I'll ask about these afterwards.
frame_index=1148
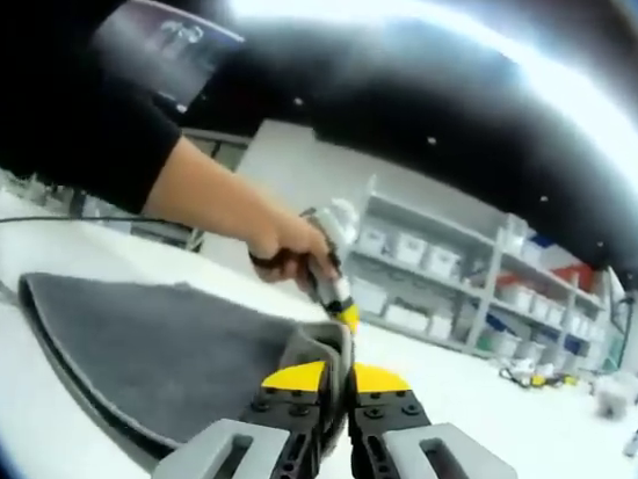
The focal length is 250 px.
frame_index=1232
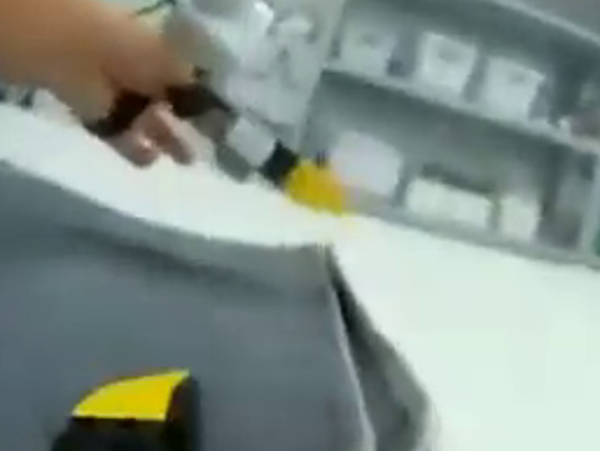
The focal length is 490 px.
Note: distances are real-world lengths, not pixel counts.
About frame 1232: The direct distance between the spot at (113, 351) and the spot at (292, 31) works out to 9.0 feet.
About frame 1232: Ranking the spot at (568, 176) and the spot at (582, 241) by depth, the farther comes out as the spot at (568, 176).
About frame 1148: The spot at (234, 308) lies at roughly 1.5 feet from the camera.
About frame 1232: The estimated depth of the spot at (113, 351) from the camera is 0.7 feet.
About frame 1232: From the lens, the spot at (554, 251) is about 7.2 feet away.
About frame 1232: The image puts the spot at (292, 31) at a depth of 8.9 feet.
